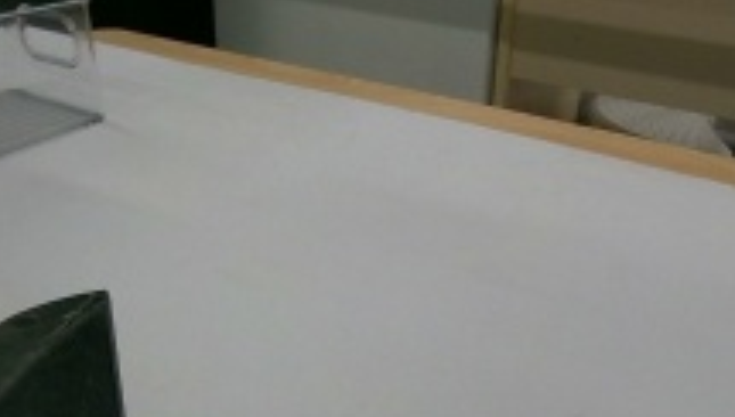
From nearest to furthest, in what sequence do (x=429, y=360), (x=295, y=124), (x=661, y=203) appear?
(x=429, y=360), (x=661, y=203), (x=295, y=124)

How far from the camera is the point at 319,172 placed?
406 millimetres

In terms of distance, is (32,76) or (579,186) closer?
(579,186)

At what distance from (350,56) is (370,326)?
1.513m

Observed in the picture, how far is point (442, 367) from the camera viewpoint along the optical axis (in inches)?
10.22

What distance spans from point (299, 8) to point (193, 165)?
4.674 feet

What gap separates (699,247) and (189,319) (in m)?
0.227

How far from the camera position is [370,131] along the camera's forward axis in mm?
460

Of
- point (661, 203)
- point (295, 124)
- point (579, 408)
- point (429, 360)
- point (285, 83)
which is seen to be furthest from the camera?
point (285, 83)

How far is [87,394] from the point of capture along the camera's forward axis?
0.082 meters

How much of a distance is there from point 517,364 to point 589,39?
133.4 centimetres

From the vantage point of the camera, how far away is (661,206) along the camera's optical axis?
14.66 inches

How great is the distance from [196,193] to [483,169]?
0.154 metres

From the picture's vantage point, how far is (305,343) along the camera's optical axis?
271mm

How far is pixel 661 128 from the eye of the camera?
75.76 inches

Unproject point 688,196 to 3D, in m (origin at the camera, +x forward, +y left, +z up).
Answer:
(0.382, -0.168, 0.006)

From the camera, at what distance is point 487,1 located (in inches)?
59.72

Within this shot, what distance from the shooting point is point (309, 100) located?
0.509 m

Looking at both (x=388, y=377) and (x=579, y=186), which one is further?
(x=579, y=186)

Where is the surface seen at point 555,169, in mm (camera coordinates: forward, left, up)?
(411, -104, 21)

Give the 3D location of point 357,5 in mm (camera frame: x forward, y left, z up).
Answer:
(1680, 19, 443)

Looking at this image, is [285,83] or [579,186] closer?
[579,186]

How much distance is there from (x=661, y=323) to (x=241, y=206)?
0.202 m
